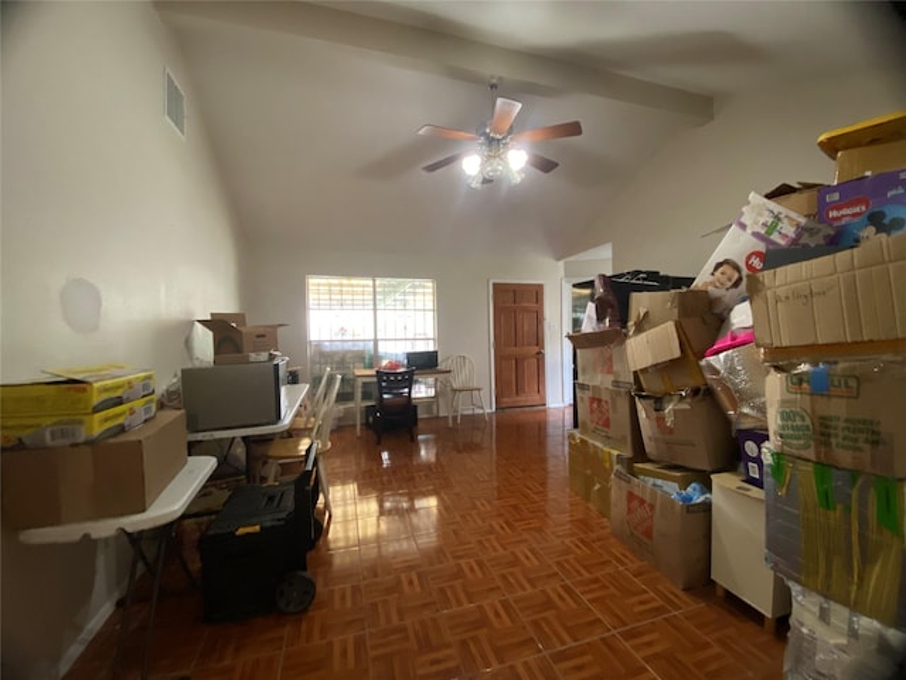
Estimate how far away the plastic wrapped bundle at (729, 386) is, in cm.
157.4
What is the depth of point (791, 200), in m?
1.756
